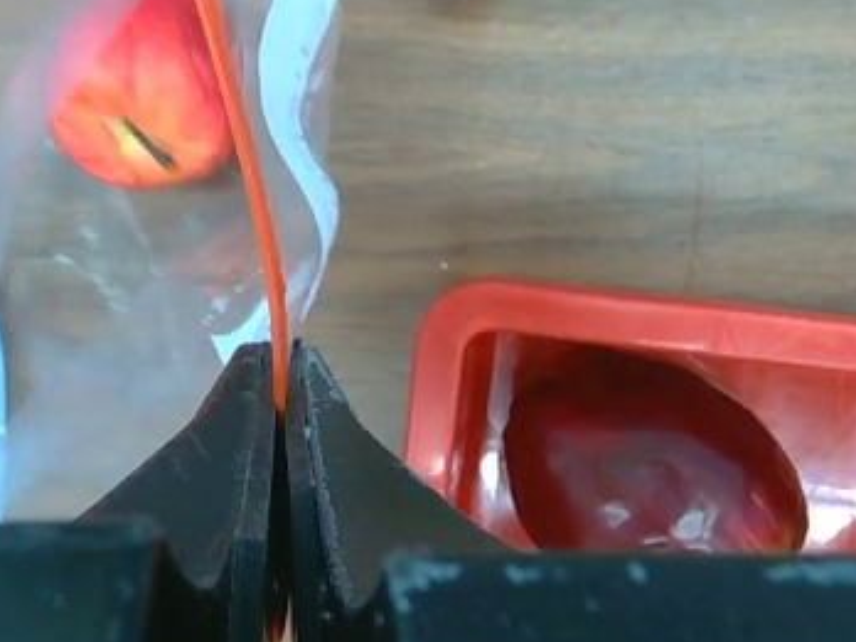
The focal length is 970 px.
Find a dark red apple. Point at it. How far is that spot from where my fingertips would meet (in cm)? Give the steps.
Where the fingertips would meet: at (281, 365), depth: about 14.9 cm
Dark red apple: at (628, 453), depth: about 26.3 cm
Ahead = object depth - fingertip depth = 26.3 - 14.9 = 11.4 cm
Right of the fingertips: about 9.3 cm
Down from the fingertips: about 3.8 cm
Straight-line distance = sqrt(ahead^2 + right^2 + down^2) = sqrt(11.4^2 + 9.3^2 + 3.8^2) = 15.2 cm
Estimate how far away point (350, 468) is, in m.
0.09
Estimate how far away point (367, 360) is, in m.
0.35
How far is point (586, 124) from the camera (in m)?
0.33
